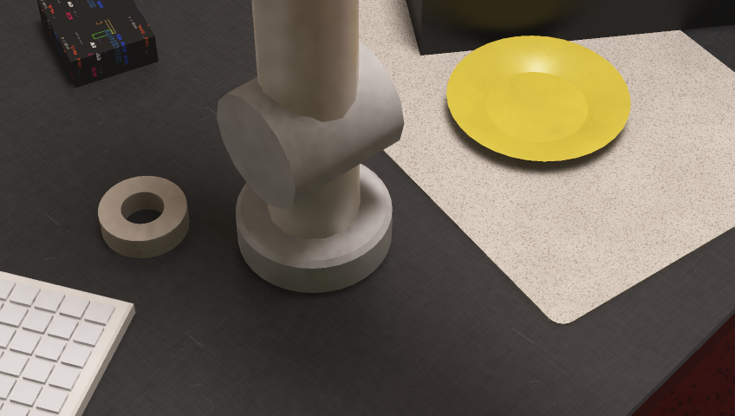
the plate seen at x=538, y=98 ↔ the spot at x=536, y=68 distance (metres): 0.034
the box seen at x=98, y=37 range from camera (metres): 1.159
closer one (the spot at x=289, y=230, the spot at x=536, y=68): spot at x=289, y=230
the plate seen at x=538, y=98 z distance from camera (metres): 1.143
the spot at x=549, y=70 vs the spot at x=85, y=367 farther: spot at x=549, y=70
